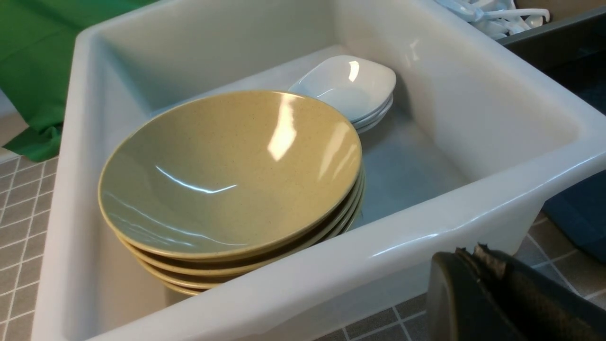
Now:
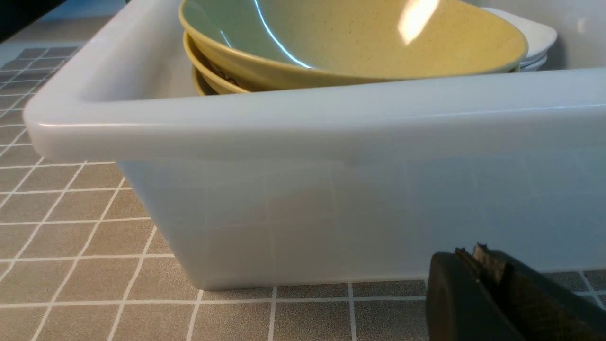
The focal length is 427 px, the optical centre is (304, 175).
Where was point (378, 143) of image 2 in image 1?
[271, 316]
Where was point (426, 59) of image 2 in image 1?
[300, 149]
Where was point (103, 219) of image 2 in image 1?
out of view
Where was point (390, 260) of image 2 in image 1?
[313, 330]
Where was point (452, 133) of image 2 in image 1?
[312, 297]
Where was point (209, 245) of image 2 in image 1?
out of view
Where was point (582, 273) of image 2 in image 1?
hidden
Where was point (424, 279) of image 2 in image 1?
[342, 327]
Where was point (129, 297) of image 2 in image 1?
out of view
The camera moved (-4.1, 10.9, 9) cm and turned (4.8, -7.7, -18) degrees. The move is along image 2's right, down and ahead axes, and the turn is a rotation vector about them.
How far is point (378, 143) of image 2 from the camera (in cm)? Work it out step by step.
In image 1: (271, 316)
Lens distortion: small
With the camera's turn undone = (271, 316) rotated by (-4.8, 7.7, 18) degrees = (279, 346)
Parallax in y = 346 - 143 = 203 px
Pixels from centre = 346 - 175 = 171 px
Depth = (focal length · move down - pixels from centre · move ahead) / parallax = (427 · 10.9 - 171 · 9) / 203 = (4654.3 - 1539) / 203 = 3115.3 / 203 = 15.3 cm
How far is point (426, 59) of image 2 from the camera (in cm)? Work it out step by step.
In image 1: (300, 149)
Lens distortion: small
With the camera's turn undone = (300, 149) rotated by (-4.8, 7.7, 18) degrees = (359, 193)
Parallax in y = 193 - 59 = 134 px
Pixels from centre = 193 - 175 = 18 px
Depth = (focal length · move down - pixels from centre · move ahead) / parallax = (427 · 10.9 - 18 · 9) / 134 = (4654.3 - 162) / 134 = 4492.3 / 134 = 33.5 cm
